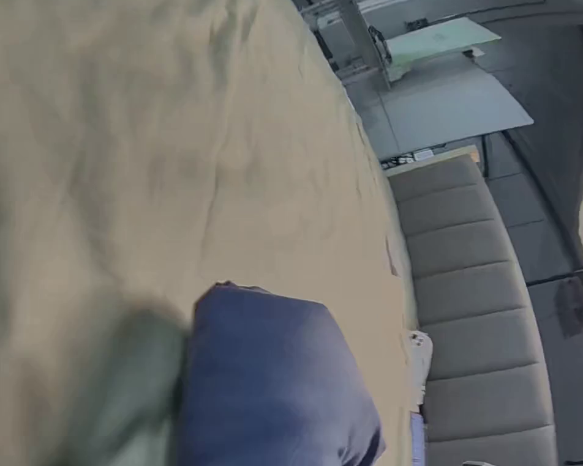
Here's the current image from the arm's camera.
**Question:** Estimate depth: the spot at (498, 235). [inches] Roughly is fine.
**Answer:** 39 inches

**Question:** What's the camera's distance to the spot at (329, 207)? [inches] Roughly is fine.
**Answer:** 15 inches

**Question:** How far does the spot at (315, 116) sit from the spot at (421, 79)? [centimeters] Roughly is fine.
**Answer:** 379 centimeters

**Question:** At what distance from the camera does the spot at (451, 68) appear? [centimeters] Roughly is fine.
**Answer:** 353 centimeters

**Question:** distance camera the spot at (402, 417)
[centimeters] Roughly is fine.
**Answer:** 55 centimeters

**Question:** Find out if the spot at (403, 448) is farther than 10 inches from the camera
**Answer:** yes

